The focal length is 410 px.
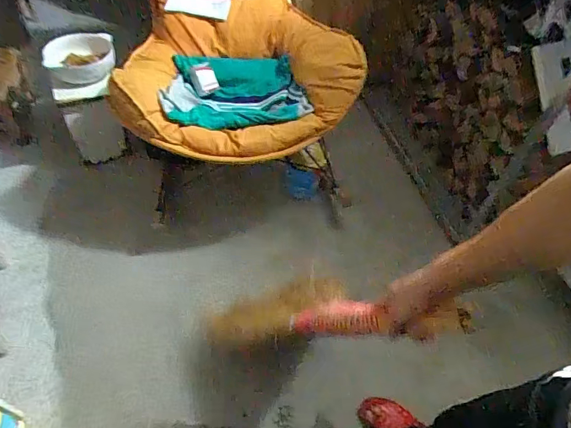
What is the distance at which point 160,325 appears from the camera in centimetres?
127.2

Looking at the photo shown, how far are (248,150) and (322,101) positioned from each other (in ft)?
0.901

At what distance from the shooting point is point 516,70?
1.328m

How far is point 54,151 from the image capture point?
1.572m

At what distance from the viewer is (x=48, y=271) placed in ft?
4.353

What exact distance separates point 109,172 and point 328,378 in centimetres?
107.3

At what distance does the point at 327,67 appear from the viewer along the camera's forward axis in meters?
1.319

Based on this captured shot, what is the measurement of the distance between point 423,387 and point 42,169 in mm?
1551

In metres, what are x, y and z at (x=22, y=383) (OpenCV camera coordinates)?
(-0.694, 0.448, 1.095)

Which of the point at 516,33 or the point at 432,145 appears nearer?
the point at 516,33

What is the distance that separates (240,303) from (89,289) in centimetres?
47.8

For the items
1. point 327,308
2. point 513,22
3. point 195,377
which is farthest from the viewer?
point 513,22

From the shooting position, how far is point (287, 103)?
4.263 ft

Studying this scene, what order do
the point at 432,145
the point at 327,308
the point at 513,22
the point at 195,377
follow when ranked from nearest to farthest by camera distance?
the point at 327,308, the point at 195,377, the point at 513,22, the point at 432,145

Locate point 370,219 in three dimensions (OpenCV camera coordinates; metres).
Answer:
(0.338, 0.023, 1.654)

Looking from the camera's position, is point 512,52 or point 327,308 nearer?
point 327,308

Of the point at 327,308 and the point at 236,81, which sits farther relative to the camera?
the point at 236,81

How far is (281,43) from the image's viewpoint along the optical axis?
1.446 m

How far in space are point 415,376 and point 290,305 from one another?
1.514 ft

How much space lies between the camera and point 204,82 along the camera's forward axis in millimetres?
1374

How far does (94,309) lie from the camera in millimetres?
1287

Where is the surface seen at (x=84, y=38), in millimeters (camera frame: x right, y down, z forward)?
(-784, -685, 1617)

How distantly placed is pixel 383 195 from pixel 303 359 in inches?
29.73
